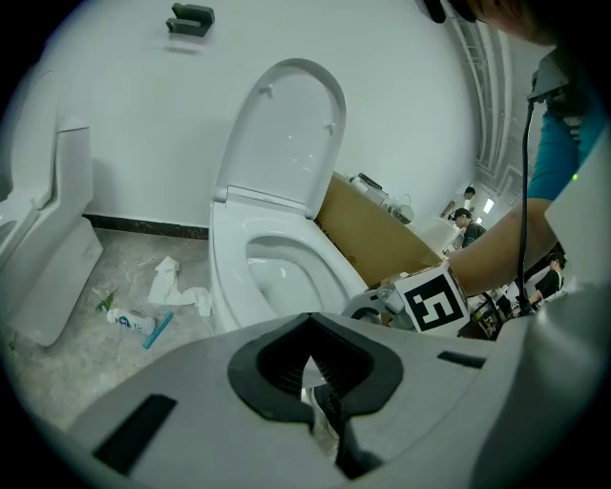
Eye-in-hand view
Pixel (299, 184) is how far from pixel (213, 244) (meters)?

~0.375 meters

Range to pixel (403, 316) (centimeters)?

~15.5 centimeters

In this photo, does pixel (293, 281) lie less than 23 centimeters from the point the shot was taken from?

no

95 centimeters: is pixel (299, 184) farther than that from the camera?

no

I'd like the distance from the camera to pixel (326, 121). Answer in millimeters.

~437 millimeters

